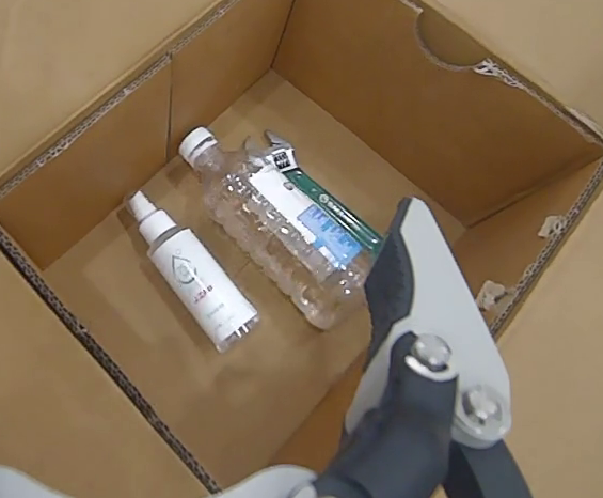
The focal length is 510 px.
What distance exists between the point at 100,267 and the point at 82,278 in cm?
1.5

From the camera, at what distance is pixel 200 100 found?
0.34 metres

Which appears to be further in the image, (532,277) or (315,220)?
(315,220)

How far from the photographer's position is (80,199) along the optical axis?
0.30 m

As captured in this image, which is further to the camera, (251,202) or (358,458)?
(251,202)

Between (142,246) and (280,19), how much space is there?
19.4 cm

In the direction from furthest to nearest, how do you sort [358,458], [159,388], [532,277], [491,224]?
[491,224] → [159,388] → [532,277] → [358,458]

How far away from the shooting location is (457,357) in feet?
0.33

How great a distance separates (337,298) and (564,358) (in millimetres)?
134

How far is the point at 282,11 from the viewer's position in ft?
1.17

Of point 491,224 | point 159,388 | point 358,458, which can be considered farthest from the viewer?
point 491,224

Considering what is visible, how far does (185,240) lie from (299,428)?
14.2cm

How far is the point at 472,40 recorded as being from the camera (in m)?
0.32

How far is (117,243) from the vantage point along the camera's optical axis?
1.178ft

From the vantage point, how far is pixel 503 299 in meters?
0.29

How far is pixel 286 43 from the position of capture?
1.305ft

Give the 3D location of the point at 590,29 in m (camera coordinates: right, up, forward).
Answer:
(0.164, 0.126, 0.326)

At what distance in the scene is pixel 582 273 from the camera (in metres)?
0.29

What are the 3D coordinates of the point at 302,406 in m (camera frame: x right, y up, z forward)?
(-0.001, -0.103, 0.366)

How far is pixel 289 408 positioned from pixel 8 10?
0.971 feet

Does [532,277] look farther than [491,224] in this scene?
No

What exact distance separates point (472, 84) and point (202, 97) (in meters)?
0.17

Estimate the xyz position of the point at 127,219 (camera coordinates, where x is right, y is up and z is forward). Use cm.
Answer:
(-12.5, 2.0, 36.4)
